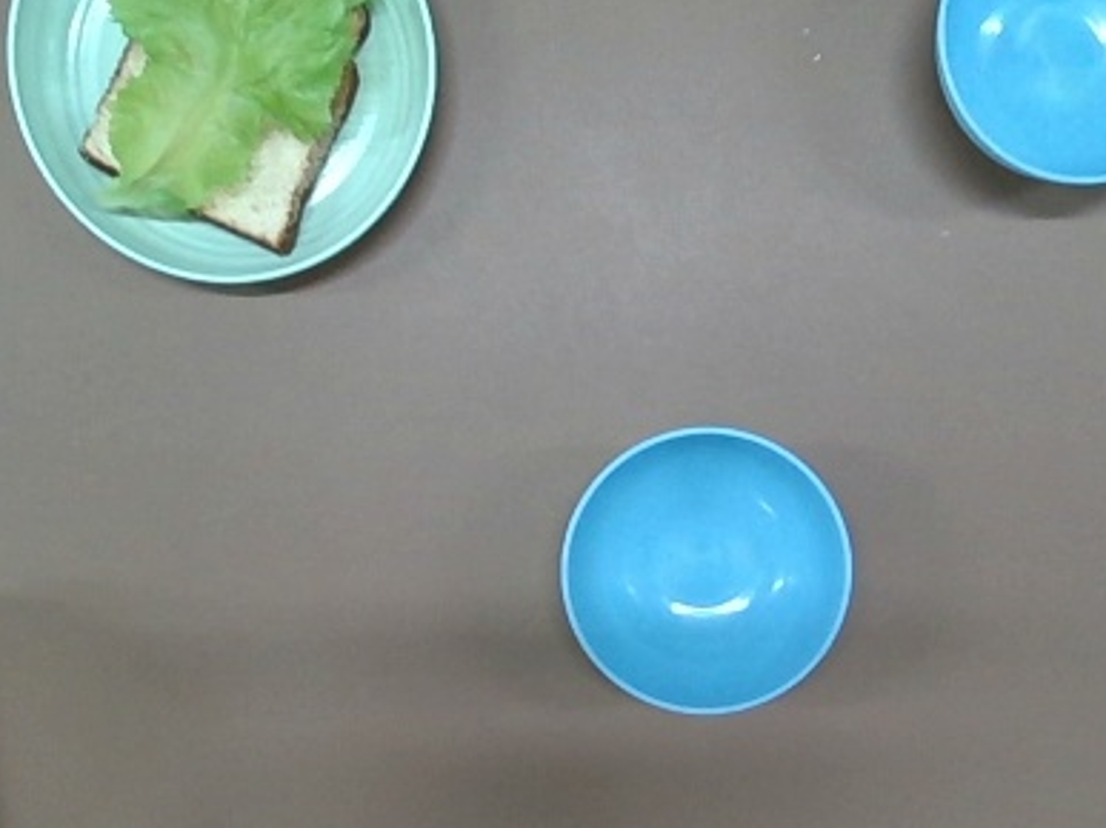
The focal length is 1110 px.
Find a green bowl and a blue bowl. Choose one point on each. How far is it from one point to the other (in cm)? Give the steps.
Green bowl: pixel (64, 44), depth: about 52.1 cm
Blue bowl: pixel (1093, 9), depth: about 51.6 cm
Difference in the image plane: about 48.6 cm
Depth difference = 52.1 - 51.6 = 0.5 cm
Straight-line distance = sqrt(difference in the image plane^2 + depth difference^2) = sqrt(48.6^2 + 0.5^2) = 48.6 cm
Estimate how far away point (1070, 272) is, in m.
0.543
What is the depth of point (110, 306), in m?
0.549
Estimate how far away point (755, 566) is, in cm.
54.9
